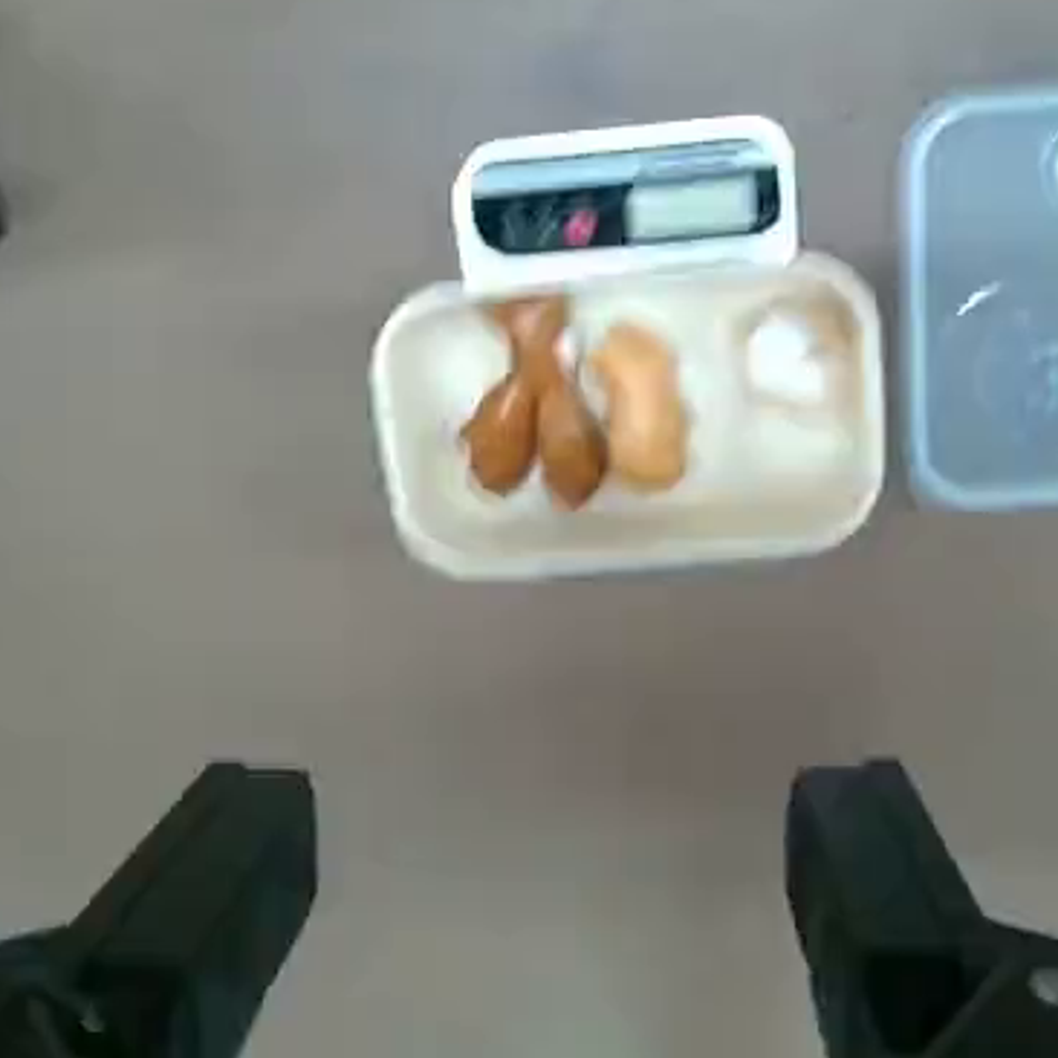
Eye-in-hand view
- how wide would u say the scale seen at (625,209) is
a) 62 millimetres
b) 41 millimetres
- a
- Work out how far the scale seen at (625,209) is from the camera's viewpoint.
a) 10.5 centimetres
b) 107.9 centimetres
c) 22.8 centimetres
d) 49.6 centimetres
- d
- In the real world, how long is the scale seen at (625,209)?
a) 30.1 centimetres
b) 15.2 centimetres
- b
